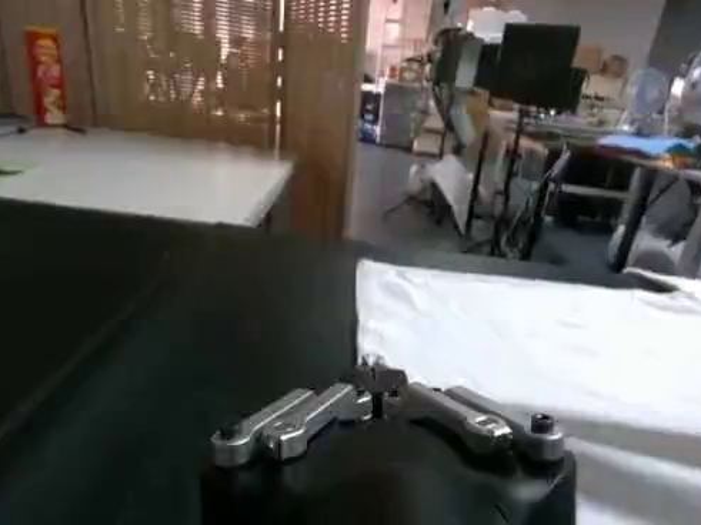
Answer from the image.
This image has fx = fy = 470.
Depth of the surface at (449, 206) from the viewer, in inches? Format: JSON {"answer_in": 148.3}
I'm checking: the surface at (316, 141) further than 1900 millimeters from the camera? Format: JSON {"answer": false}
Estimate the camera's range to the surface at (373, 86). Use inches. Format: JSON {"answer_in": 262.1}
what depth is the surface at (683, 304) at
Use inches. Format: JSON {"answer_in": 20.0}
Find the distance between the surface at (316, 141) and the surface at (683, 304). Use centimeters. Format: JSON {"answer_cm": 79.9}
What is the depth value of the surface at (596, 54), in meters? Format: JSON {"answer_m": 6.735}
